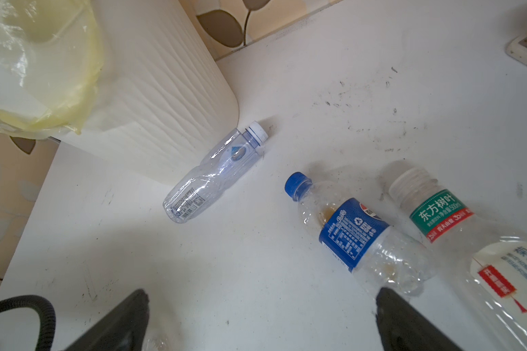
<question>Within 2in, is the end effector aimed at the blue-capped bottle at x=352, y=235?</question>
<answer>No</answer>
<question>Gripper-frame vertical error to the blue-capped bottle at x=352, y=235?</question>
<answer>Down 2.1in</answer>
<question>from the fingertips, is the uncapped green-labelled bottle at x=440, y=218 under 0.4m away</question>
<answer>Yes</answer>
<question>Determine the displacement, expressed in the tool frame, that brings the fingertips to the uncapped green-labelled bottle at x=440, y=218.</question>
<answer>Right 6.0in, down 1.3in, forward 3.9in</answer>
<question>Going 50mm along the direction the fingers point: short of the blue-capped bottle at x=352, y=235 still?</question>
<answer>Yes</answer>
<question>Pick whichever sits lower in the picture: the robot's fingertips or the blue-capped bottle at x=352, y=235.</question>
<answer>The robot's fingertips</answer>
